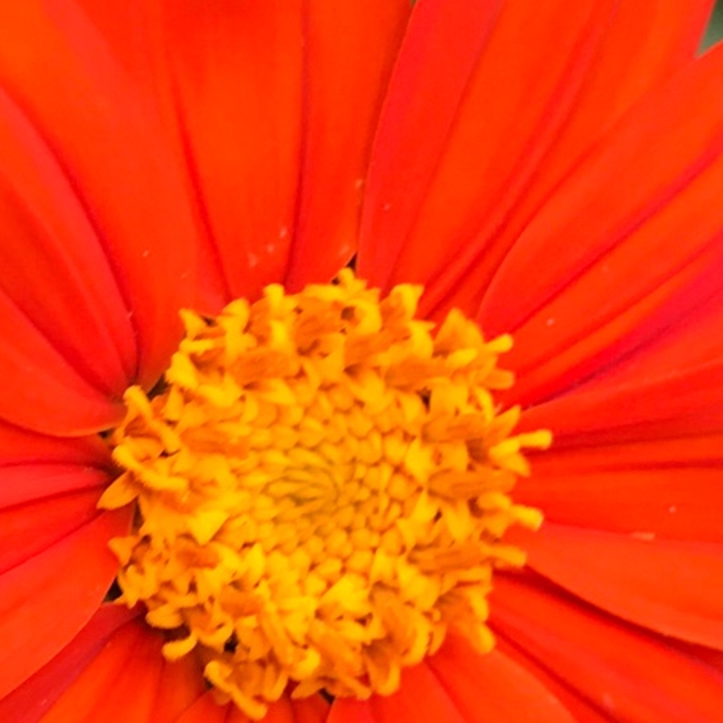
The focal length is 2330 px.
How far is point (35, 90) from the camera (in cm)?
9.0
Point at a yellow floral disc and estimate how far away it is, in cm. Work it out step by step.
Location: (322, 490)
Edges: (179, 656), (466, 317)
Apparent size = sqrt((466 - 179)**2 + (656 - 317)**2) = 444 px
Real size ~ 1.9 cm
Distance = focal length * real size / apparent size = 2330 * 1.9 / 444 = 10.0 cm
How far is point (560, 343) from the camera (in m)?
0.103
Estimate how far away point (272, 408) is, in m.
0.100
